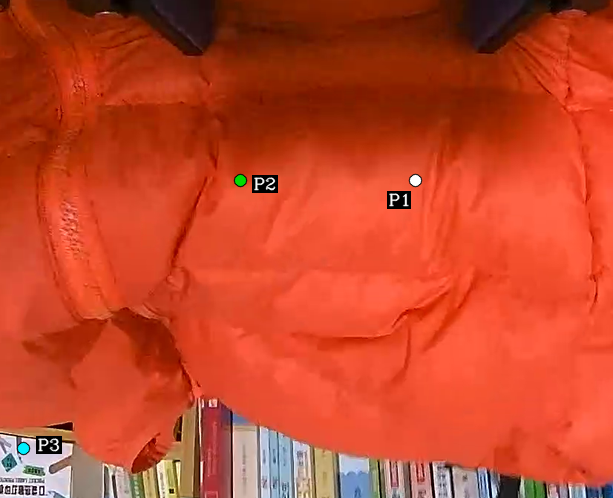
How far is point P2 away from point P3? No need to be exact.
about 43 cm

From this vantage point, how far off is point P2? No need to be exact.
about 13 cm

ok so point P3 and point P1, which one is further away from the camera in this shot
point P3

